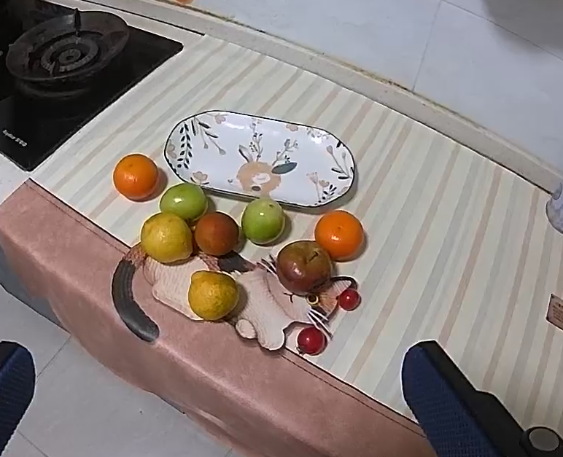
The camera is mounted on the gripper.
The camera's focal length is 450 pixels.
(1) What is the distance between the camera and the point at column 122, row 87?
Options: 742 mm | 1556 mm
Solution: 742 mm
(2) ok so the point at column 367, row 225 and the point at column 160, row 235, which one is further away from the camera in this shot
Options: the point at column 367, row 225 | the point at column 160, row 235
Solution: the point at column 367, row 225
(3) Compute the depth of the point at column 246, row 434 in camera coordinates.
Options: 305 mm | 169 mm | 552 mm | 93 mm
Solution: 552 mm
(4) Looking at this photo, is the point at column 133, row 232 or the point at column 179, row 351 farther from where the picture was taken?
Options: the point at column 179, row 351 | the point at column 133, row 232
Solution: the point at column 133, row 232
(5) Looking at this photo, what's the depth of the point at column 251, row 327?
Options: 151 mm | 527 mm | 282 mm
Solution: 527 mm
(6) Compute the norm of the vector from the point at column 246, row 434 to the point at column 133, row 232.
Options: 314 mm | 1244 mm | 158 mm | 625 mm
Solution: 314 mm
